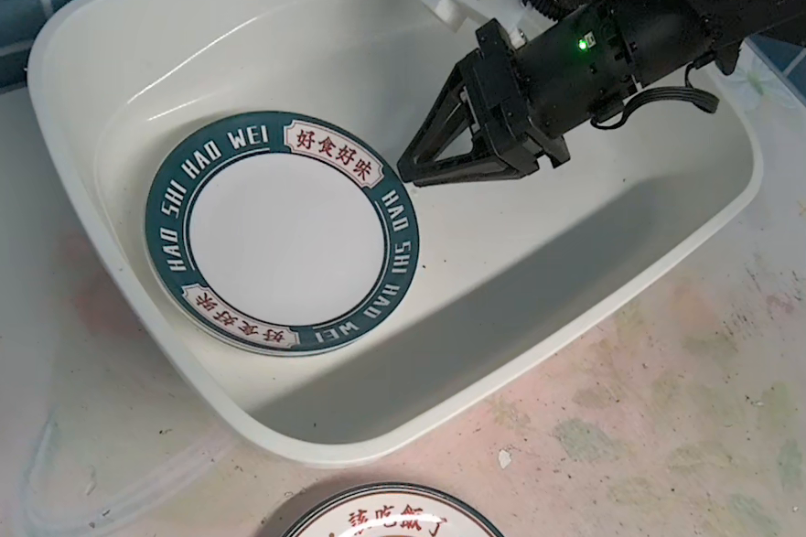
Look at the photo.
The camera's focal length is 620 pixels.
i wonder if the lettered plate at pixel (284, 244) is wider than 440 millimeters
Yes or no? no
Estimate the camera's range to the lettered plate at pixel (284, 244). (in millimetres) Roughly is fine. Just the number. 419
